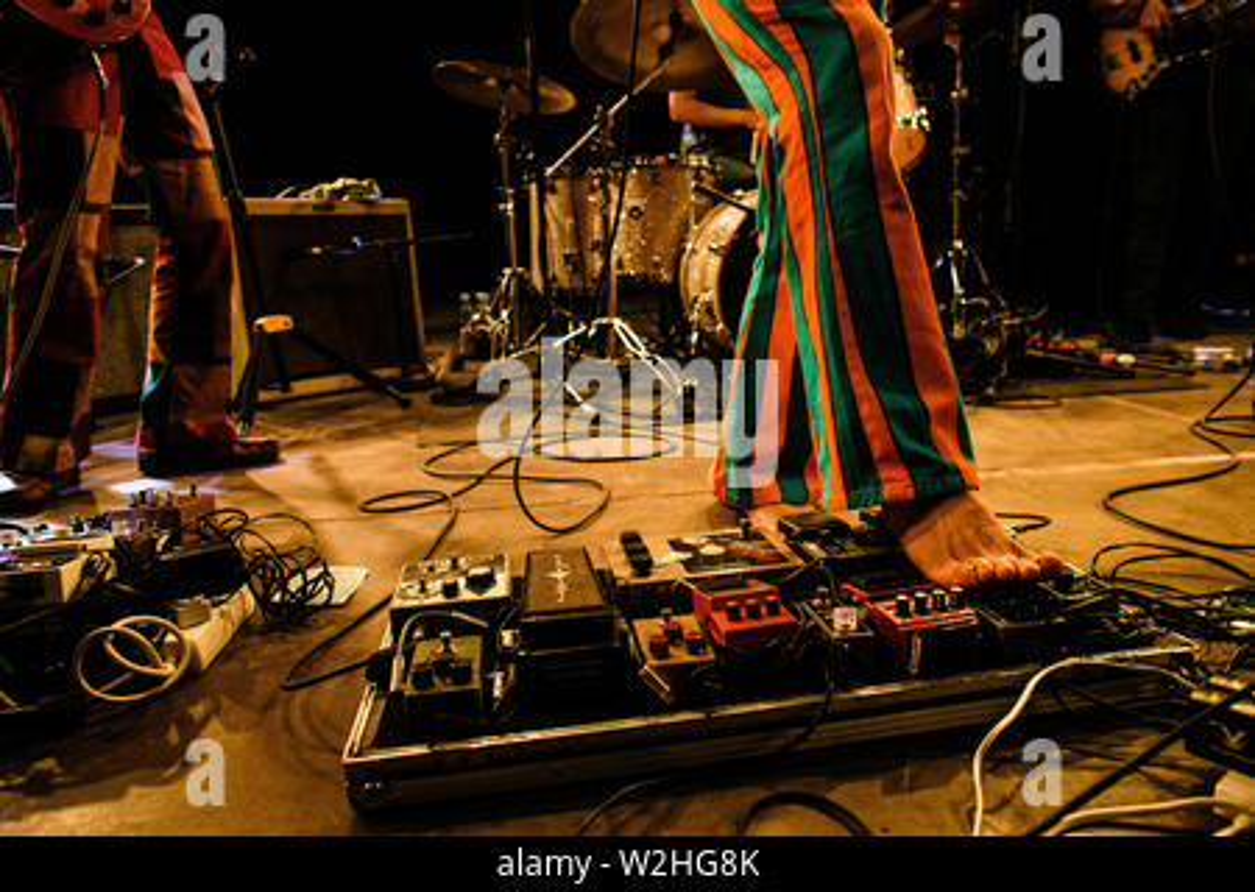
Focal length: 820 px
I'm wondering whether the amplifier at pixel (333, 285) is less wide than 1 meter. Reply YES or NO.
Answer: YES
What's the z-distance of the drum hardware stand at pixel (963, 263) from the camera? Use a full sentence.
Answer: The distance from the camera to the drum hardware stand at pixel (963, 263) is 2.11 meters.
